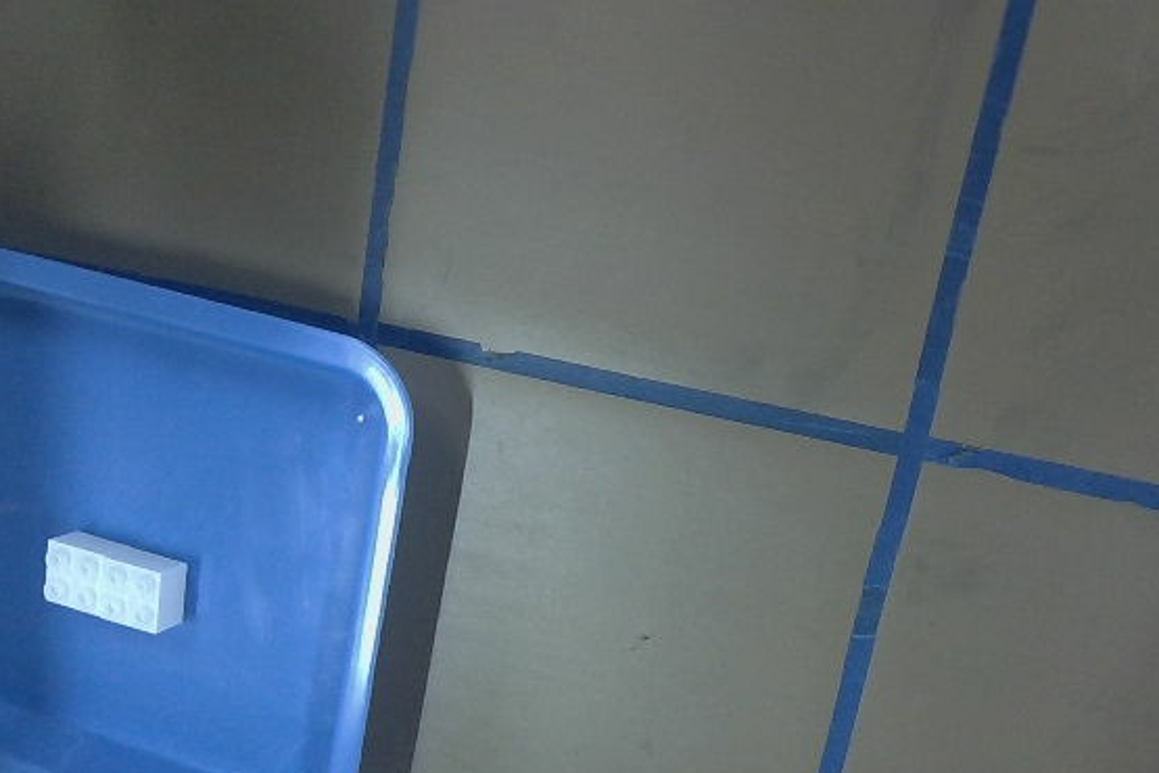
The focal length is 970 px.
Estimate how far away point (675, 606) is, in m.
0.435
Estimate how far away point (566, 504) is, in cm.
43.6
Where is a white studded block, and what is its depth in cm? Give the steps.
Location: (107, 579)
Edges: (46, 562), (182, 602)
Apparent size = sqrt((182 - 46)^2 + (602 - 562)^2) = 142 px
Actual size: about 6.8 cm
Distance from the camera = focal length * actual size / apparent size = 970 * 6.8 / 142 = 46.5 cm
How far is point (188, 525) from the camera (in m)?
0.477
